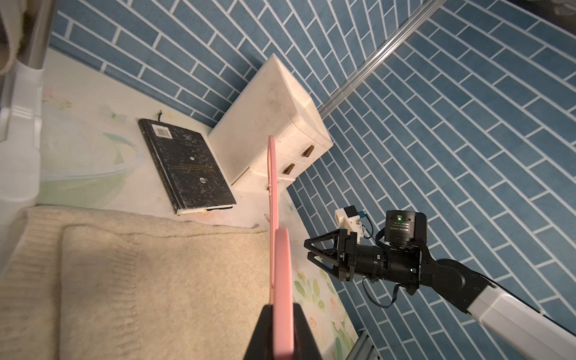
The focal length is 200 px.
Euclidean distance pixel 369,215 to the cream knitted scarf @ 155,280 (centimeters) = 65.1
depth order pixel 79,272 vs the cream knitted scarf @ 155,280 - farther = cream knitted scarf @ 155,280
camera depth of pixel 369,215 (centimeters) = 71.3
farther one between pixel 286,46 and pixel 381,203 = pixel 381,203
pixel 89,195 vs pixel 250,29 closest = pixel 89,195
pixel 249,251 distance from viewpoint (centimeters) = 44.1
